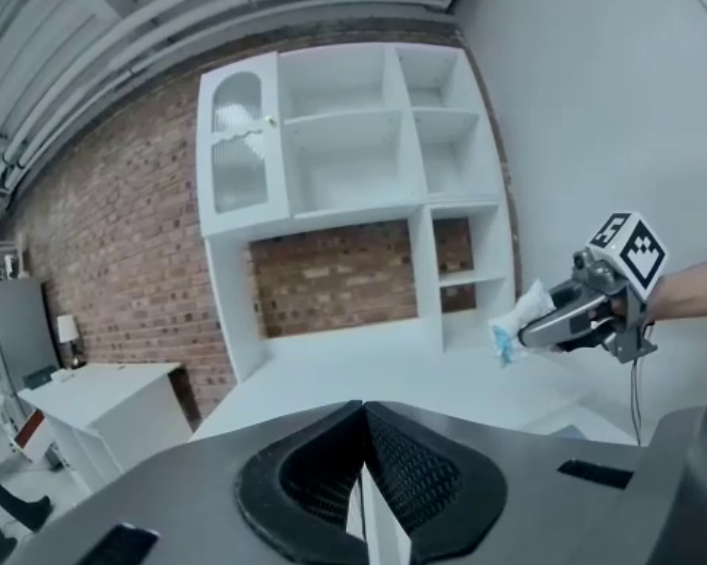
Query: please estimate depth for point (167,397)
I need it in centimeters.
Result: I'd estimate 83.8 cm.
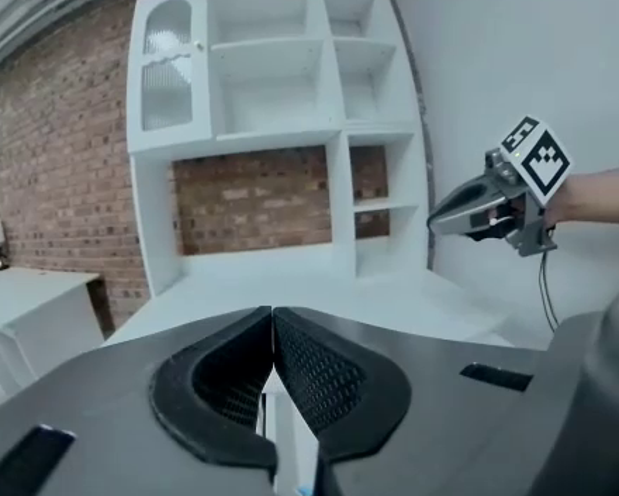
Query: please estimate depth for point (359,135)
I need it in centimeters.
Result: I'd estimate 64.6 cm.
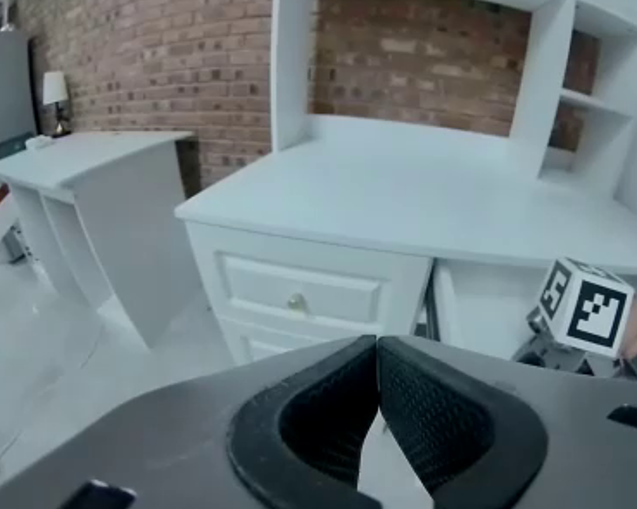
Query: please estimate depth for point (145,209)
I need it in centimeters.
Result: I'd estimate 93.7 cm.
